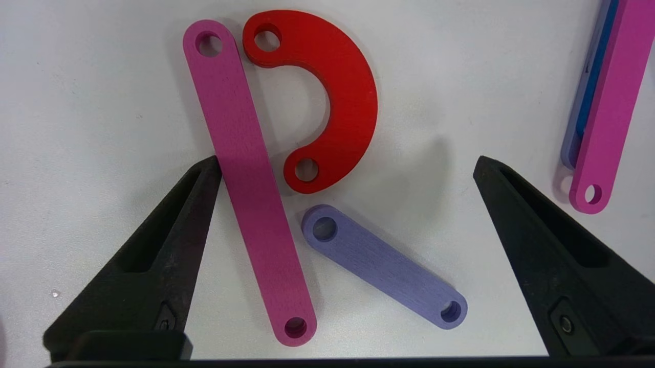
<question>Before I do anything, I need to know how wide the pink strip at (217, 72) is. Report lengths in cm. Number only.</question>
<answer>1.7</answer>
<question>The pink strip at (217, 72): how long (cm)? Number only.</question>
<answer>12.7</answer>
